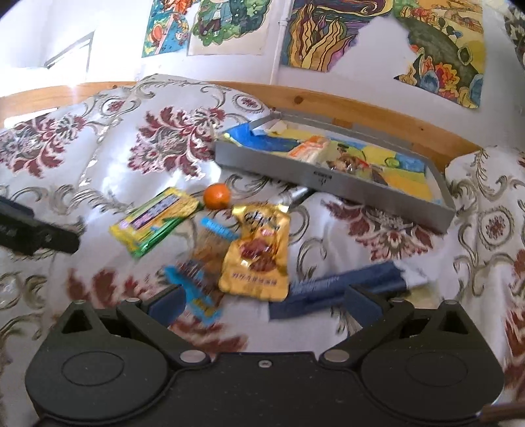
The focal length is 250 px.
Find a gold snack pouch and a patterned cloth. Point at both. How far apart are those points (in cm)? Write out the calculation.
Gold snack pouch: at (254, 267), depth ≈ 22.5 cm
Patterned cloth: at (92, 160), depth ≈ 26.6 cm
Offset across the image ≈ 26.1 cm
Depth offset = 26.6 - 22.5 = 4.1 cm
Distance = sqrt(offset across the image^2 + depth offset^2) = sqrt(26.1^2 + 4.1^2) = 26.4 cm
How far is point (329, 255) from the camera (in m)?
0.24
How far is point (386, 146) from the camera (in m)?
0.46
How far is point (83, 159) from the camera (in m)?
0.30
